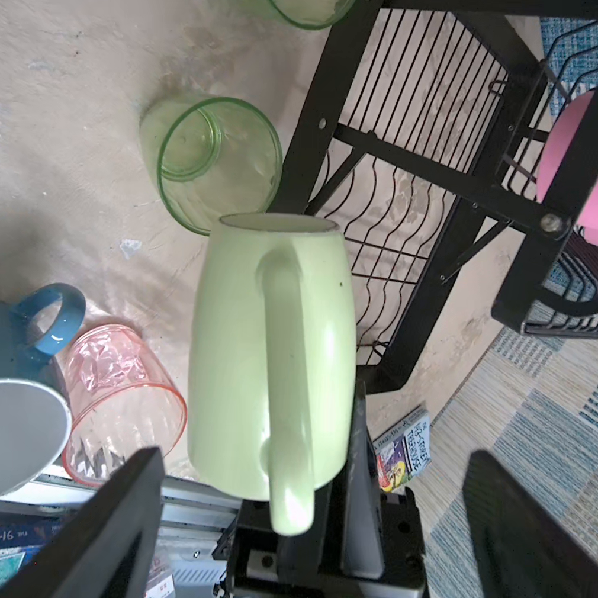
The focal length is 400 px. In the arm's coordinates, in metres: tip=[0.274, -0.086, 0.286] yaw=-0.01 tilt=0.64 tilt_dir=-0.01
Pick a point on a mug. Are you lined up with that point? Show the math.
Mug: pixel (270, 344)
Going straight down, the gripper lands at: (92, 178)
Offset right in the image ≈ 0.015 m
Offset up in the image ≈ -0.002 m
Image right, in the arm's axes = (cos(yaw), sin(yaw)) = (cos(-0.01), sin(-0.01)) = (1.000, -0.010)
Image up, in the arm's axes = (-sin(yaw), cos(yaw)) = (0.010, 1.000)
Move = offset right × image right + offset up × image up = 0.015 × (1.000, -0.010) + (-0.002) × (0.010, 1.000) = (0.015, -0.002) m
Goal = tip + move = (0.274, -0.086) + (0.015, -0.002) = (0.289, -0.088) m
Distance to move = √(0.015² + (-0.002)²) = 0.015 m
Lined up (within 0.02 m)? 0.015 < 0.02, so yes
